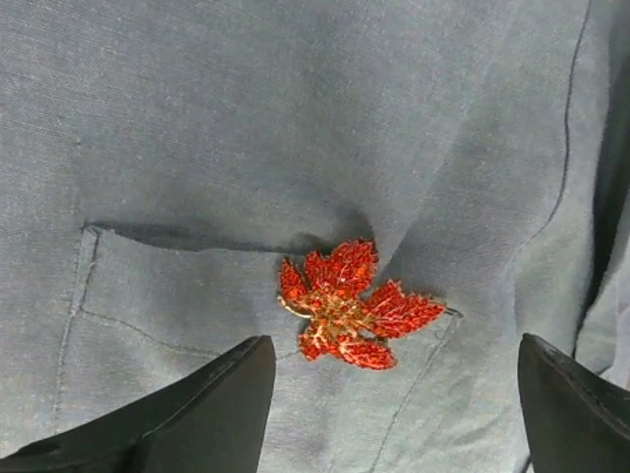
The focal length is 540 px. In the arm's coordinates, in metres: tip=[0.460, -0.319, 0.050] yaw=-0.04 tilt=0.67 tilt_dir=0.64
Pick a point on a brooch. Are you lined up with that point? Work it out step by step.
Brooch: pixel (351, 307)
Where the gripper would land, going straight down: (373, 331)
Offset right in the image ≈ -0.005 m
Offset up in the image ≈ 0.009 m
Image right, in the arm's axes = (cos(yaw), sin(yaw)) = (cos(-0.04), sin(-0.04)) = (0.999, -0.040)
Image up, in the arm's axes = (-sin(yaw), cos(yaw)) = (0.040, 0.999)
Move = offset right × image right + offset up × image up = -0.005 × (0.999, -0.040) + 0.009 × (0.040, 0.999) = (-0.005, 0.009) m
Target = tip + move = (0.460, -0.319) + (-0.005, 0.009) = (0.455, -0.310) m
Length of the move = √((-0.005)² + 0.009²) = 0.010 m
Lined up (within 0.02 m)? 0.010 < 0.02, so yes
